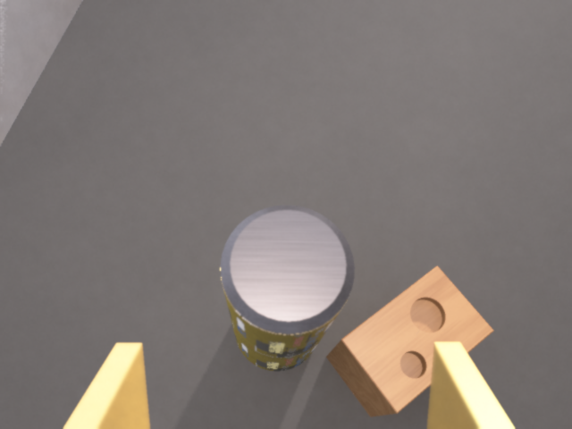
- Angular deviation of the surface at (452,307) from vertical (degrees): 90
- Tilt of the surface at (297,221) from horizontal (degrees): 0
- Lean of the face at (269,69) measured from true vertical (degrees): 90
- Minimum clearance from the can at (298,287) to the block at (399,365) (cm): 0.8
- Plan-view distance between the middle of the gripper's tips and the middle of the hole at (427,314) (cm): 9.3
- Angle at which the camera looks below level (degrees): 66
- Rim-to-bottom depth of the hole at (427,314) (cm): 0.6
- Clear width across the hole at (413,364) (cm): 1.3
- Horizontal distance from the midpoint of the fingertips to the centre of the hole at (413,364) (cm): 7.4
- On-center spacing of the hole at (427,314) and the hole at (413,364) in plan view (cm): 2.7
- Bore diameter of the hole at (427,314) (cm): 1.9
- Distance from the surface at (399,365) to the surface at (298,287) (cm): 9.2
